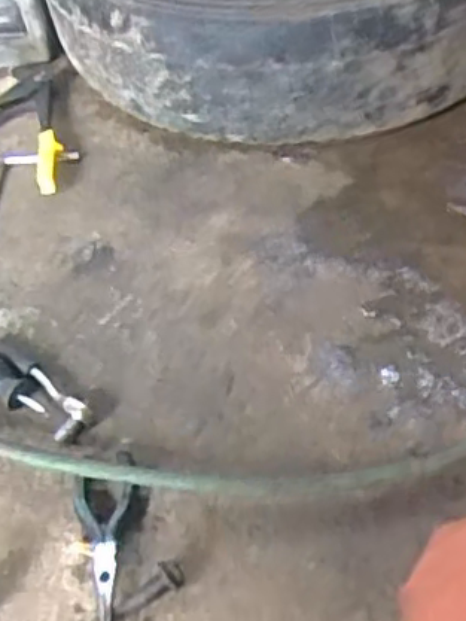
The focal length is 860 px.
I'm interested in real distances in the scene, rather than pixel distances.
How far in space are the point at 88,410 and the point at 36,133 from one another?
0.421 m

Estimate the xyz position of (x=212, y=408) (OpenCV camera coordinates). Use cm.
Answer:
(-1.9, 8.9, 79.3)

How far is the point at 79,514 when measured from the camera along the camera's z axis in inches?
29.02

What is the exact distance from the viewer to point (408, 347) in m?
0.813

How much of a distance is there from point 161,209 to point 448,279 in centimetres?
33.0

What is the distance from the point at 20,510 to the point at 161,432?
5.35 inches

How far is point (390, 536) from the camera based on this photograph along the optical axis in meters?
0.705

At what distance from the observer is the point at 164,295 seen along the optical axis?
35.18 inches

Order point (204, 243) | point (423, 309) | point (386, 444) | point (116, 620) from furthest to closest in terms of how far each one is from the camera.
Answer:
point (204, 243) > point (423, 309) > point (386, 444) > point (116, 620)

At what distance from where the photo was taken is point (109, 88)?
3.367 ft

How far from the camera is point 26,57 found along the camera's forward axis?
113.2 centimetres

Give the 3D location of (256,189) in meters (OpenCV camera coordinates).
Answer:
(0.028, -0.139, 0.978)

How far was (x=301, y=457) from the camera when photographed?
29.69 inches

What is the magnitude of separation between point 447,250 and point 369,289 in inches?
3.78

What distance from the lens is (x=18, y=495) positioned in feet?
2.508

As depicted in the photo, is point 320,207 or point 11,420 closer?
point 11,420

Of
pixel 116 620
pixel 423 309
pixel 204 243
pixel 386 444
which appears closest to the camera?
pixel 116 620

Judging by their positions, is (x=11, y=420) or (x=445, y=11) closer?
(x=11, y=420)

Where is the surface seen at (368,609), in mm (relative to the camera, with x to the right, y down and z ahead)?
(103, 225, 666)

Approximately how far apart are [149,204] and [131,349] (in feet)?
0.662

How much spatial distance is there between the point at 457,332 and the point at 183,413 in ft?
0.887

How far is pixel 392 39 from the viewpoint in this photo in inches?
35.38

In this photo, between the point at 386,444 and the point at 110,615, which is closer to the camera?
the point at 110,615
